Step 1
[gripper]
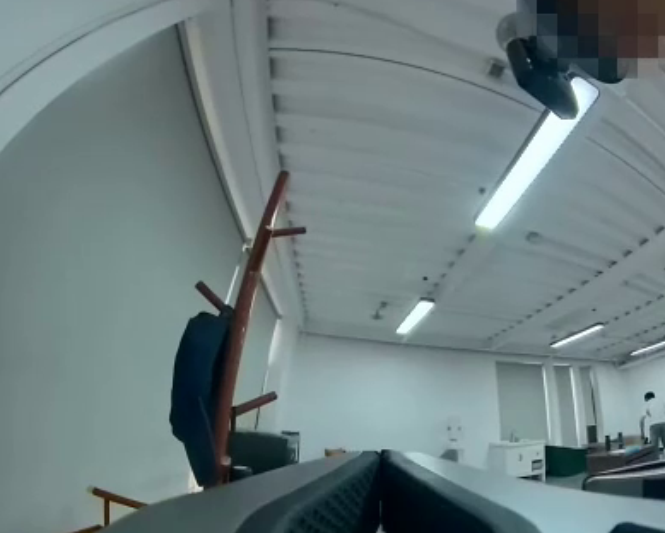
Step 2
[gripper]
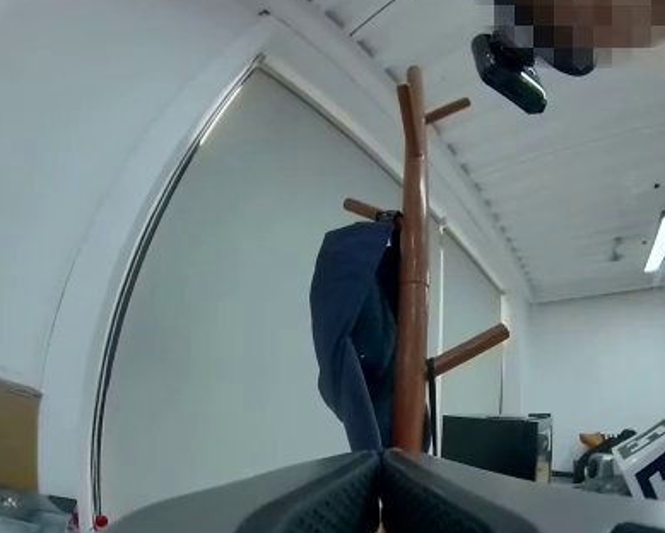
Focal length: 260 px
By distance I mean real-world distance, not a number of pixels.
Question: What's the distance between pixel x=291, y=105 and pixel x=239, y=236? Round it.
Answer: The distance of pixel x=291, y=105 from pixel x=239, y=236 is about 0.9 meters.

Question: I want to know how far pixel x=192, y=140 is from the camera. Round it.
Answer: The scene depth at pixel x=192, y=140 is 1.0 meters.

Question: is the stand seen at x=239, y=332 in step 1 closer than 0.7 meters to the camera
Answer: yes

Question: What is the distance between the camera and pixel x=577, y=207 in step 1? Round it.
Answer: Looking through the camera, pixel x=577, y=207 in step 1 is about 1.8 meters away.

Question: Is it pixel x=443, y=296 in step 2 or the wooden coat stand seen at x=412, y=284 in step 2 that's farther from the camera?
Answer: Given pixel x=443, y=296 in step 2 and the wooden coat stand seen at x=412, y=284 in step 2, the farther one from the lens is pixel x=443, y=296 in step 2.

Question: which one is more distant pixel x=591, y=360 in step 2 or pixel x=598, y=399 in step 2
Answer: From the camera's viewpoint, the farther of pixel x=591, y=360 in step 2 and pixel x=598, y=399 in step 2 is pixel x=591, y=360 in step 2.

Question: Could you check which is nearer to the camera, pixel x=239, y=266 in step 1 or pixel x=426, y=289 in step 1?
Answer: Weighing pixel x=239, y=266 in step 1 against pixel x=426, y=289 in step 1 for camera distance, the nearer is pixel x=239, y=266 in step 1.

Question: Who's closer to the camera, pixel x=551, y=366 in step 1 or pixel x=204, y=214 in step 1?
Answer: Pixel x=551, y=366 in step 1 and pixel x=204, y=214 in step 1 differ in depth, and the closer of them is pixel x=204, y=214 in step 1.

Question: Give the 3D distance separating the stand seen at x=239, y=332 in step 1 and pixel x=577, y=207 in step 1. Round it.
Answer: Straight-line distance, the stand seen at x=239, y=332 in step 1 to pixel x=577, y=207 in step 1: 2.8 meters.

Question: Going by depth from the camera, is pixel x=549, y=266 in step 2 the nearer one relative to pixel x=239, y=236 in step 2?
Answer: no

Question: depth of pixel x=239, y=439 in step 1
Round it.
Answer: From the lens, pixel x=239, y=439 in step 1 is about 1.0 meters away.

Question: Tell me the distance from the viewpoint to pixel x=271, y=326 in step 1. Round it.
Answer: Relative to the camera, pixel x=271, y=326 in step 1 sits at a depth of 3.7 meters.

